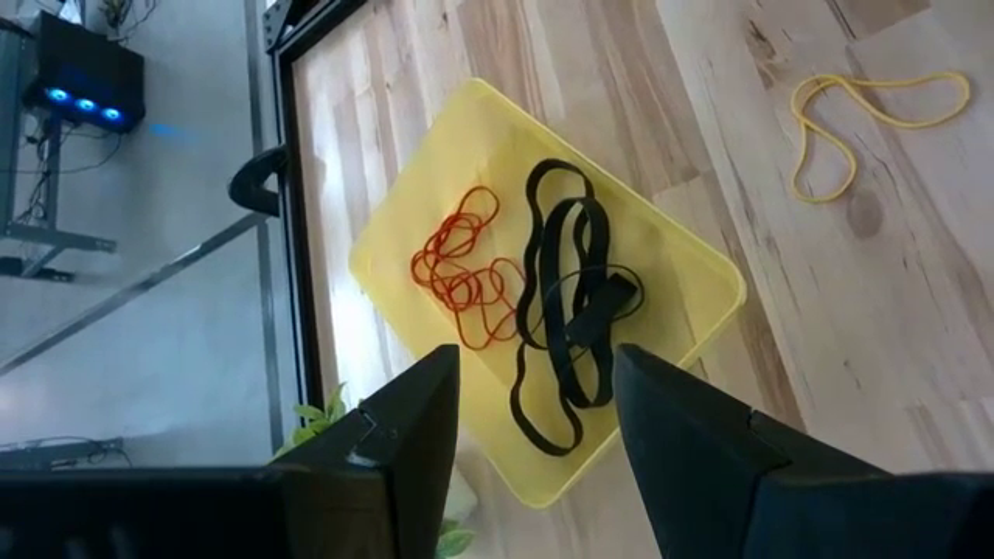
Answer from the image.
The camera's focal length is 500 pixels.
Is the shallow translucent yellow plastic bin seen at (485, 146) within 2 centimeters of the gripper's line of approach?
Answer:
nope
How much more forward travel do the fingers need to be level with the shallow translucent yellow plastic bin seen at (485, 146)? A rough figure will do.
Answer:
Still 34 centimeters.
